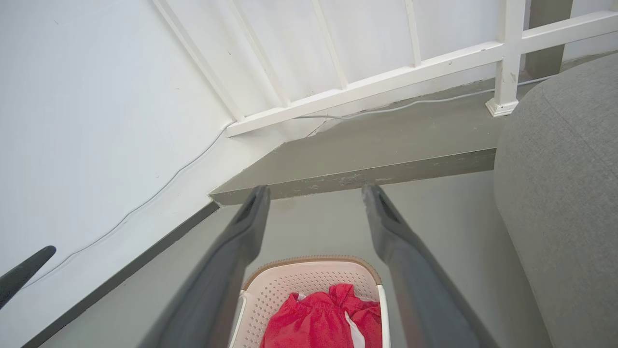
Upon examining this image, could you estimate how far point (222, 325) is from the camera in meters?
0.063

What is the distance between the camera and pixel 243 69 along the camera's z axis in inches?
31.73

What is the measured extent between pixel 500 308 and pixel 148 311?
0.898 metres

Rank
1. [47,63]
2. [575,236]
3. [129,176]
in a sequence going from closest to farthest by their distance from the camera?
[575,236]
[47,63]
[129,176]

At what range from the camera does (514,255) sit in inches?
16.92

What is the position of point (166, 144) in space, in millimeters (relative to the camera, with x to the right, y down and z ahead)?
(-474, -96, 780)

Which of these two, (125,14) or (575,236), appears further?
(125,14)

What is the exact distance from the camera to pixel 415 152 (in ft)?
2.081

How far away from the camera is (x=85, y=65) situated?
605mm

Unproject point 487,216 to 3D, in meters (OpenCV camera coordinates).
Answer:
(0.383, 0.093, 0.503)

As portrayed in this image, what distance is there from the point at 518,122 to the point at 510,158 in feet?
0.169

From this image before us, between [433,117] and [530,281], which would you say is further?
[433,117]

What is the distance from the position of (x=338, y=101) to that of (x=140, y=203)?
2.476 feet

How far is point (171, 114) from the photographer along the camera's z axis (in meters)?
0.752

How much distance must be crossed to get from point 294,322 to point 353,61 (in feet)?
2.652

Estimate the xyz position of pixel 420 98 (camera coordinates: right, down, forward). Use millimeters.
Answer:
(380, -257, 808)

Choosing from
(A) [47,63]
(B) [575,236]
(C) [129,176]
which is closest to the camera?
(B) [575,236]

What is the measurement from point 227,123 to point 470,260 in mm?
806

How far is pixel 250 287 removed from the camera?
1.563 ft

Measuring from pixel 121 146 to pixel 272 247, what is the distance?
0.563m

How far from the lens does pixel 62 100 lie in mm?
608

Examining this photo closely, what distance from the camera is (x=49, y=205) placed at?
0.675 m
